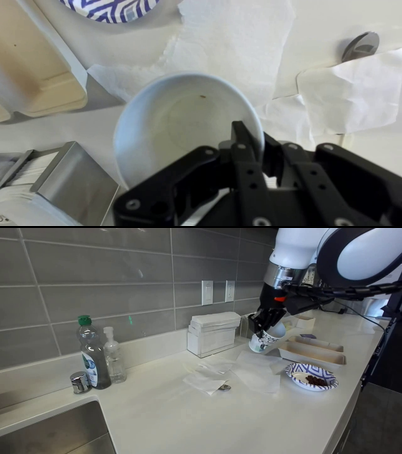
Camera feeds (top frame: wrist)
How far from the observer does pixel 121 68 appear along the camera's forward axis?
0.33 m

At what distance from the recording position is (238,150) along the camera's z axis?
0.405ft

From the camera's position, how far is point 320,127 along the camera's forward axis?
0.35 meters

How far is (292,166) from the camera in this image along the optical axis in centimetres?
10.3

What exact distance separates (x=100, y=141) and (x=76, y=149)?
48 millimetres

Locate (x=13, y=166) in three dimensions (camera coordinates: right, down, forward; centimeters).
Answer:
(-36.0, 10.1, 44.0)

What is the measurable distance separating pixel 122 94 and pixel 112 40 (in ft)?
0.29

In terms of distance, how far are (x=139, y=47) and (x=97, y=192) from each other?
12.79 inches

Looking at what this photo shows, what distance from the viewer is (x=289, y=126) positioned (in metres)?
0.36

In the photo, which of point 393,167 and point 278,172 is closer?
point 278,172

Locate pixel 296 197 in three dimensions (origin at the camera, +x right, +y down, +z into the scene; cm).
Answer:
(3.6, 3.3, 8.9)

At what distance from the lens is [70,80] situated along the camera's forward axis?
13.90 inches

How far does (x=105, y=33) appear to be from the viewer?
0.988 feet

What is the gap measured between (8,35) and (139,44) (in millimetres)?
188

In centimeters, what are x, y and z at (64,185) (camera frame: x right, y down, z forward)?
(-23.8, 12.4, 39.9)

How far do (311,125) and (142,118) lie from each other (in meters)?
0.28

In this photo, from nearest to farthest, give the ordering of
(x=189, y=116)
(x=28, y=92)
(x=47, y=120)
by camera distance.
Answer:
(x=189, y=116) → (x=28, y=92) → (x=47, y=120)

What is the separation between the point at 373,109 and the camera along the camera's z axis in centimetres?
32.2

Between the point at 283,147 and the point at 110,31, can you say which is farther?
the point at 110,31

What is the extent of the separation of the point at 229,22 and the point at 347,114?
215 mm

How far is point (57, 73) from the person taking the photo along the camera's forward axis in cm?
35.3

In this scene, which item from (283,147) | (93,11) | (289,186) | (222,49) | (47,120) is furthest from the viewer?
(47,120)

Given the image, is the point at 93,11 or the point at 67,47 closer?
the point at 93,11
